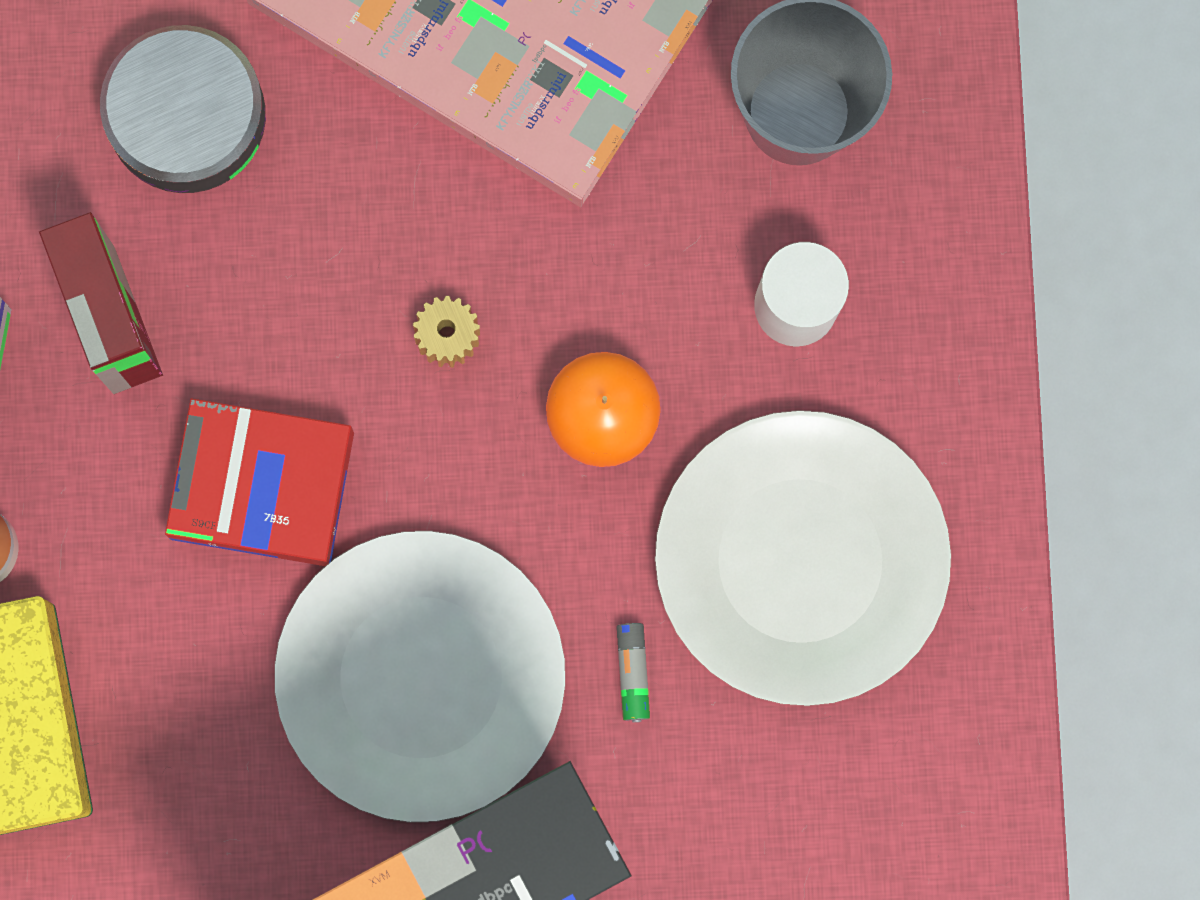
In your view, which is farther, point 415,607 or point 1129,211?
point 1129,211

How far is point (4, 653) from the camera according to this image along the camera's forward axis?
1.546 metres

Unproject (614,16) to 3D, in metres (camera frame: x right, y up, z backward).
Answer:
(0.008, 0.232, -1.619)

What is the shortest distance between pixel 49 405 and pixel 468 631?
25.3cm

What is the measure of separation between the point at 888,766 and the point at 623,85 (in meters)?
0.387

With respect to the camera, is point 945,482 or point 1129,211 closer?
point 945,482

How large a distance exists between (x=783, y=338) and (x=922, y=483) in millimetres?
106

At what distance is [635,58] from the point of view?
5.302 feet

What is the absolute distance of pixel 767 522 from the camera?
1600mm

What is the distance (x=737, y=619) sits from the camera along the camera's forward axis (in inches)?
62.64

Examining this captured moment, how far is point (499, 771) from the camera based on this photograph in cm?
156.9

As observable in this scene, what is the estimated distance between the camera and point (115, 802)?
1577 millimetres

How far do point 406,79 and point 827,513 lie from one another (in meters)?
0.321

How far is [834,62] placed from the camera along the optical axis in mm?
1618

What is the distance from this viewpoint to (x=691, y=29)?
163.9 centimetres

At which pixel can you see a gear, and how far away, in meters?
[442, 319], 1.594 meters

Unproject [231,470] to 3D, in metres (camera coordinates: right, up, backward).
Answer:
(-0.191, -0.011, -1.572)
